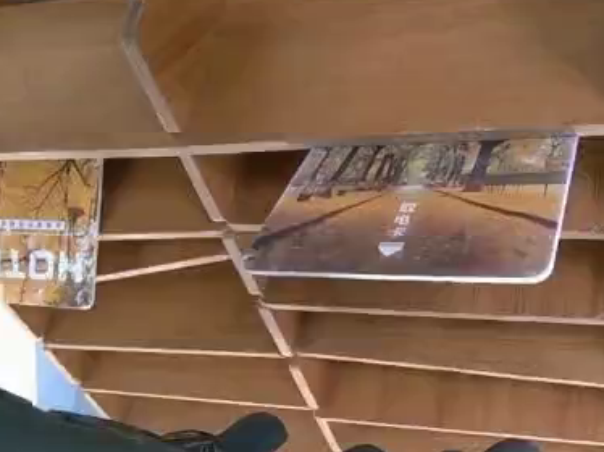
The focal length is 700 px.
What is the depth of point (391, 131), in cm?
13.6
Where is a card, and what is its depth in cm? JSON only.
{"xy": [417, 210], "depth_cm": 12.1}
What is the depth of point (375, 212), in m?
0.124
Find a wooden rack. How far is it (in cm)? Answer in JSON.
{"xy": [351, 20], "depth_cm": 15.5}
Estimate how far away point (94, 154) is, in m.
0.163
